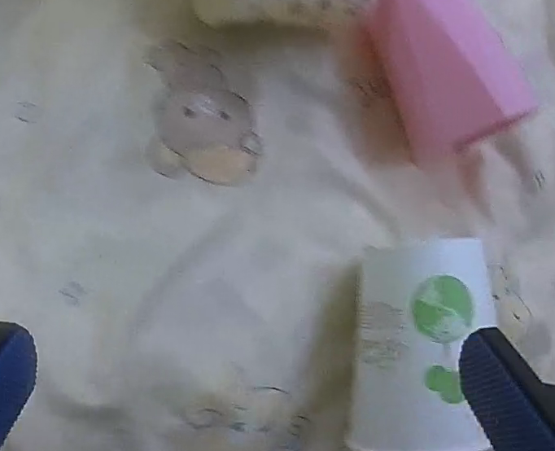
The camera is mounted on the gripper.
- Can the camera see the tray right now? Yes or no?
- no
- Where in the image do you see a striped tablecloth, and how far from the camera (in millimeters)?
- I can't tell, because I don't see any striped tablecloth.
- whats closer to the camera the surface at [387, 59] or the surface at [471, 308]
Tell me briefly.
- The nearer one is the surface at [471, 308].
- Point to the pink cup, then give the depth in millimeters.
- [439, 55], 206 mm
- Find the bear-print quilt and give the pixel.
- [81, 169]
